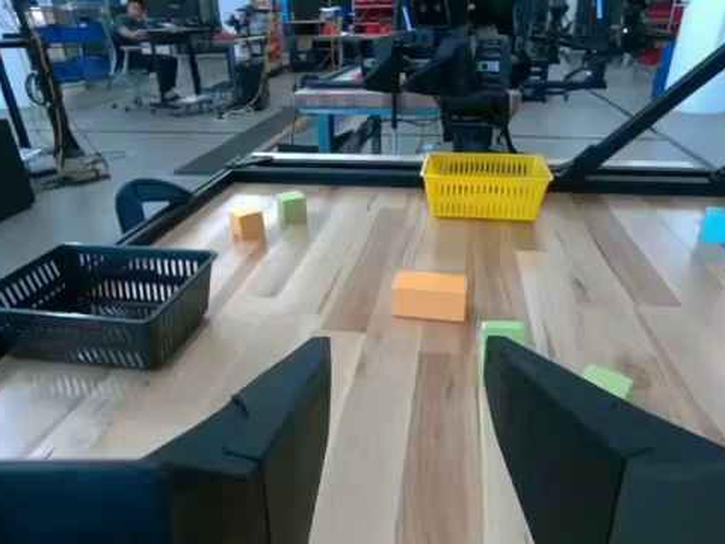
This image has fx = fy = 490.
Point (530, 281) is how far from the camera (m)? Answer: around 0.463 m
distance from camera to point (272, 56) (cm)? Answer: around 482.0 cm
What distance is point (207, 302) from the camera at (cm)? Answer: around 42.2 cm
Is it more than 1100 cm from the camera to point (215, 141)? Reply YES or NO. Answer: NO
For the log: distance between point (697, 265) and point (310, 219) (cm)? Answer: around 43.1 cm
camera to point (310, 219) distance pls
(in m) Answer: around 0.625 m
